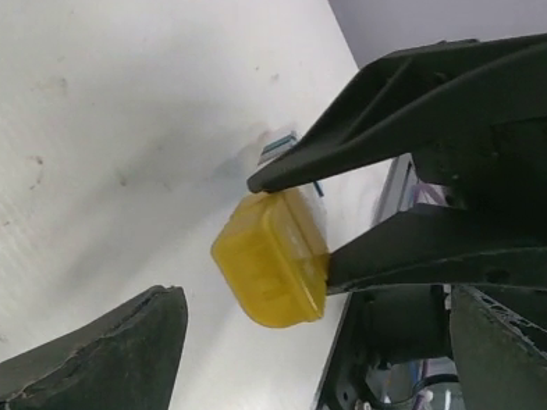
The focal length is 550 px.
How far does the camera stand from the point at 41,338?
0.665ft

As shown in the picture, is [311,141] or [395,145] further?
[311,141]

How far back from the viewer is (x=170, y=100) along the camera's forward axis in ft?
1.00

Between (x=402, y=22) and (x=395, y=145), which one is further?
(x=402, y=22)

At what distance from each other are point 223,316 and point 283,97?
19.9 centimetres

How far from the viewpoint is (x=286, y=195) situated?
20.1cm

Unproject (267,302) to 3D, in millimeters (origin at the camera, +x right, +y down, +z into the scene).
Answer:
(-2, 32, 178)

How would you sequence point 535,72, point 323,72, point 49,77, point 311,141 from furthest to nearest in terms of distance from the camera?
1. point 323,72
2. point 49,77
3. point 311,141
4. point 535,72

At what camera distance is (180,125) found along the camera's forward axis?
30.8 centimetres

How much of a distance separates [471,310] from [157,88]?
224mm

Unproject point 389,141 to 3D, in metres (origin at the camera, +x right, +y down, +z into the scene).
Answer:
(0.039, -0.022, 0.184)

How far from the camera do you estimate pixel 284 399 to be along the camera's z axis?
12.53 inches

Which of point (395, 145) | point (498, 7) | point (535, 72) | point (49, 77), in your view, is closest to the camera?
point (535, 72)

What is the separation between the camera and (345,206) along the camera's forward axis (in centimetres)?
47.5

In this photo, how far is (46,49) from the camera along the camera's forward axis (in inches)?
9.59

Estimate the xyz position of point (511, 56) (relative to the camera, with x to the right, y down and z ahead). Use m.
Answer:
(0.072, -0.045, 0.161)

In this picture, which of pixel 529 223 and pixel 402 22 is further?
pixel 402 22

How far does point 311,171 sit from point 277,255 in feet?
0.12

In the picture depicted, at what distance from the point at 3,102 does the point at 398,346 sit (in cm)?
31.3

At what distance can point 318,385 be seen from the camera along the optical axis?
1.167ft

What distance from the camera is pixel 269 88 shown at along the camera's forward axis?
0.41 metres

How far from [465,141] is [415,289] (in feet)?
0.74

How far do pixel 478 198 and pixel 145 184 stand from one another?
0.510 feet
